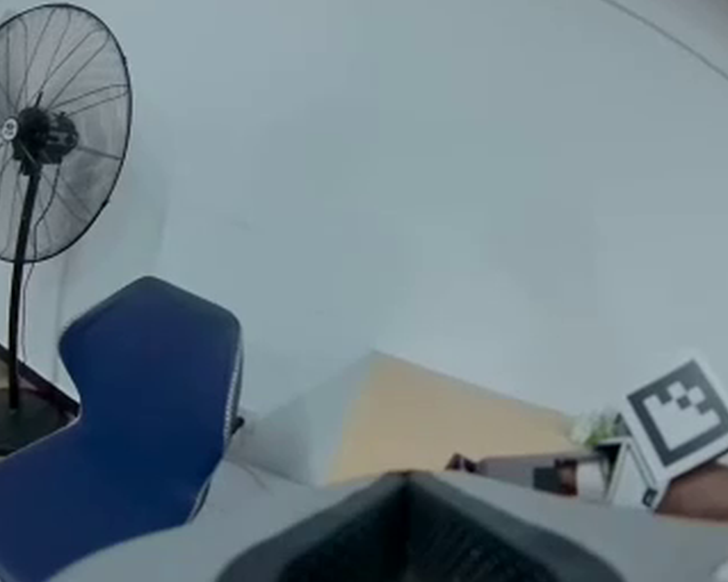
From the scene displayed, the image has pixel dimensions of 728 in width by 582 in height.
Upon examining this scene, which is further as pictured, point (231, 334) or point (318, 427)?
point (318, 427)

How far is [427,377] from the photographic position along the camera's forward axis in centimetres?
88.0

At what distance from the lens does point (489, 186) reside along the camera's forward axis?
89.9 cm

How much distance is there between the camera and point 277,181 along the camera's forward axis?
972 millimetres

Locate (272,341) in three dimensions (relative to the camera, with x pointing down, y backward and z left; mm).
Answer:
(149, -1014, 275)

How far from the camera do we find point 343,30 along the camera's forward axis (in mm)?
911

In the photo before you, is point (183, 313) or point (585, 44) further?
point (585, 44)

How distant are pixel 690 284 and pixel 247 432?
153.3 centimetres

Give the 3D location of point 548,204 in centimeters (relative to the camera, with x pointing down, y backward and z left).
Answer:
(-25.1, -88.2, -52.1)

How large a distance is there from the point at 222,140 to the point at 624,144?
122.6cm

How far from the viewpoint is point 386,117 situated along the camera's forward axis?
0.919m

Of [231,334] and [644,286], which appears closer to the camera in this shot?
[231,334]

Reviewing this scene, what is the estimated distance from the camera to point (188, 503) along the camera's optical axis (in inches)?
22.11

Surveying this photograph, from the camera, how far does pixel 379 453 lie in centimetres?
46.3

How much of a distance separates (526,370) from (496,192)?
52.5cm

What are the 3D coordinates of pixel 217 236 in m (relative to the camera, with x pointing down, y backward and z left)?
(-0.167, -1.008, 0.444)

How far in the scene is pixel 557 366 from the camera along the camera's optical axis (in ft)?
3.000

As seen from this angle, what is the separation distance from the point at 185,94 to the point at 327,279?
2.538 feet

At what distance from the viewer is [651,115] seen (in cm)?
81.2

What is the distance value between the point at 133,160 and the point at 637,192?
1.619 meters

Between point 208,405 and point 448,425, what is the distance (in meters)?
0.448
